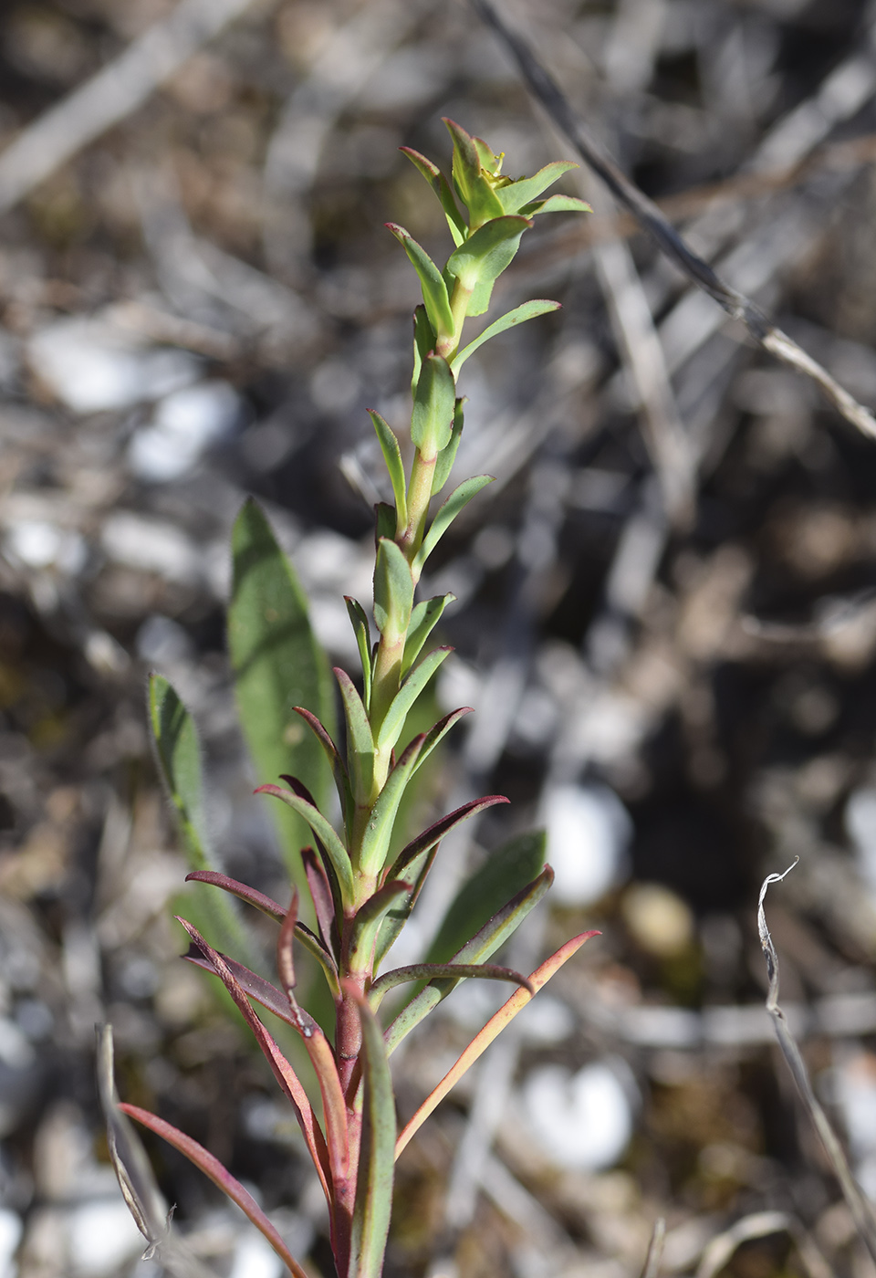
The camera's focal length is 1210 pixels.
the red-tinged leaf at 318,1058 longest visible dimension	2 cm
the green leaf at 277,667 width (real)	1 cm
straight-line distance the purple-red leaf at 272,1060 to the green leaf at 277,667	4 cm
